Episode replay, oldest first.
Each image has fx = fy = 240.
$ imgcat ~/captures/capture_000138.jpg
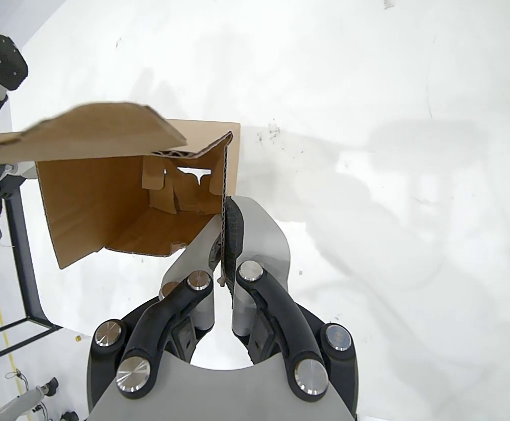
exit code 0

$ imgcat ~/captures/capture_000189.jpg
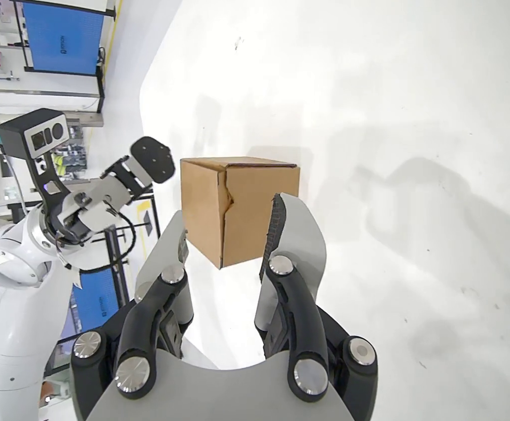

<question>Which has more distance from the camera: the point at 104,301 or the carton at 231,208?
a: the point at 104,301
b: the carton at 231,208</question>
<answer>a: the point at 104,301</answer>
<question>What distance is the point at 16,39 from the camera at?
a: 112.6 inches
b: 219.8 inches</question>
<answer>a: 112.6 inches</answer>
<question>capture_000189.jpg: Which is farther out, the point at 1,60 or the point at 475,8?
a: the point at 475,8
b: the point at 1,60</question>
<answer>b: the point at 1,60</answer>
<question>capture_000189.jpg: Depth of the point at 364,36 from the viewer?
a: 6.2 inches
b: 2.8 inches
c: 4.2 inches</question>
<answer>a: 6.2 inches</answer>
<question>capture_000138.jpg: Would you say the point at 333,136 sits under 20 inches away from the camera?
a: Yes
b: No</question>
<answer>a: Yes</answer>
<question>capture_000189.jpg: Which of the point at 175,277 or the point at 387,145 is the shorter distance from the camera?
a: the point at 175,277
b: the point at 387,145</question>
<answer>a: the point at 175,277</answer>
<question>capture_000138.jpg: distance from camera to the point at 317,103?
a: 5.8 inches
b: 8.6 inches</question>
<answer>b: 8.6 inches</answer>
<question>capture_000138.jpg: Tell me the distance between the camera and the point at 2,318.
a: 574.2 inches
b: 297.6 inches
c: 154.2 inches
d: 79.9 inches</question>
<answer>d: 79.9 inches</answer>
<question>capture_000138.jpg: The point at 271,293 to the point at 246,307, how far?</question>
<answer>0.4 inches.</answer>
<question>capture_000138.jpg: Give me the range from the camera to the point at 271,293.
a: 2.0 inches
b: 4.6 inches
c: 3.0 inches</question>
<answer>c: 3.0 inches</answer>
